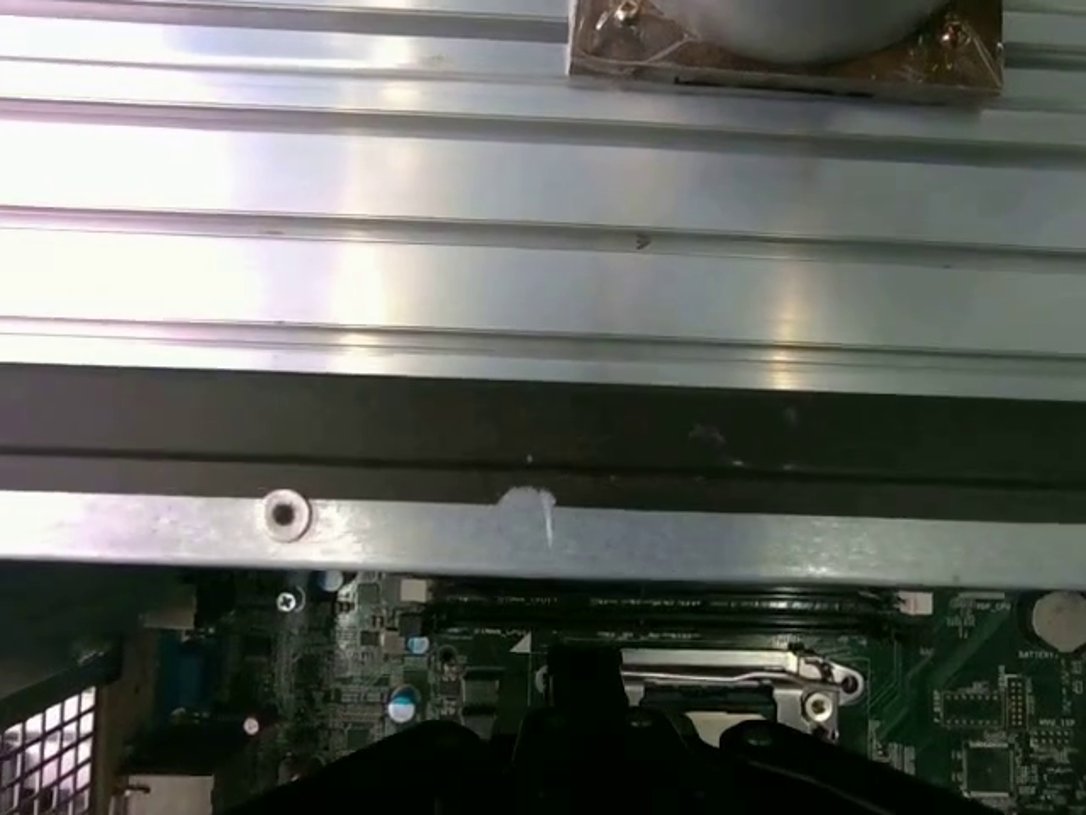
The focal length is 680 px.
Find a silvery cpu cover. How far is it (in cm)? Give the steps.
Position in the image: (903, 50)
Endpoints: (570, 50), (1002, 50)
Size in pixels = 1002 - 570 = 432 px
True size ~ 15.7 cm
Depth = focal length * true size / size in pixels = 680 * 15.7 / 432 = 24.7 cm
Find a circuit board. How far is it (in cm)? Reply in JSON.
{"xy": [971, 703], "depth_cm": 21.1}
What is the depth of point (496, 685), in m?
0.207
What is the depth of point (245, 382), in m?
0.063
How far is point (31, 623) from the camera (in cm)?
11.7
